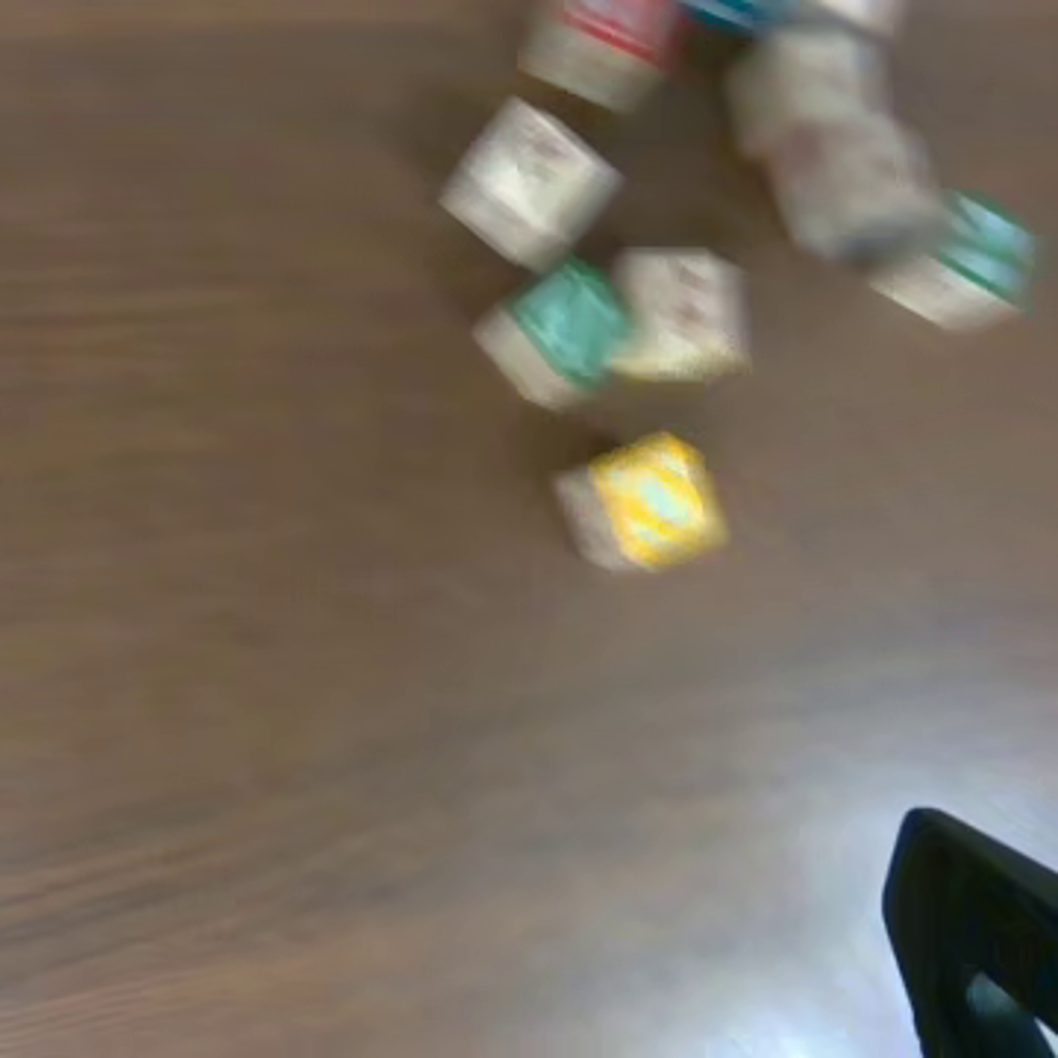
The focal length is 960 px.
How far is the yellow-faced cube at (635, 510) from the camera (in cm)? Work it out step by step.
Actual size ≈ 4.5 cm
Edge pixels: (574, 535), (708, 481)
Size in pixels = sqrt((708 - 574)^2 + (535 - 481)^2) = 144 px
Depth = focal length * actual size / size in pixels = 960 * 4.5 / 144 = 30.0 cm
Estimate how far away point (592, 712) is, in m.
0.309
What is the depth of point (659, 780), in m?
0.312
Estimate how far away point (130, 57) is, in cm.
29.1
